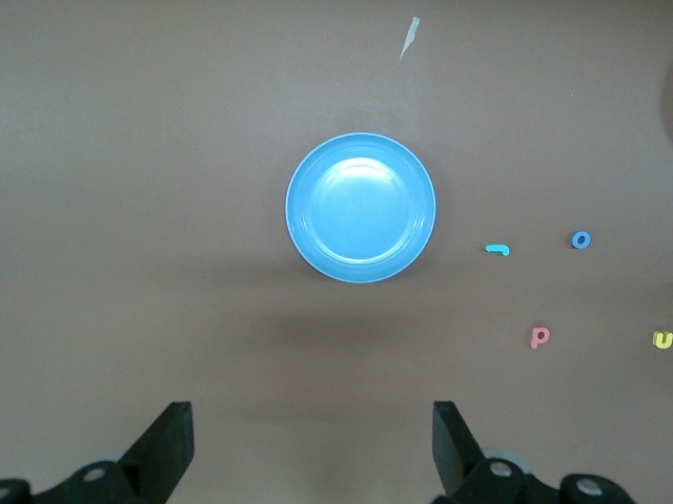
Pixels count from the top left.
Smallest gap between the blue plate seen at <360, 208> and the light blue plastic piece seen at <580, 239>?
8 inches

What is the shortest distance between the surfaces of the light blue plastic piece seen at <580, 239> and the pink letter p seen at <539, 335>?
5 inches

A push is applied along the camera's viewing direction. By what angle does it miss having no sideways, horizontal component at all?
9°

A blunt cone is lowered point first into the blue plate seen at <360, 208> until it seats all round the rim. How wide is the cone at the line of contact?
7 inches

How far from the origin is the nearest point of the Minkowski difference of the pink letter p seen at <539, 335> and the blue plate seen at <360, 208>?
8 inches

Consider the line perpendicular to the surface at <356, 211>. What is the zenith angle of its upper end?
2°

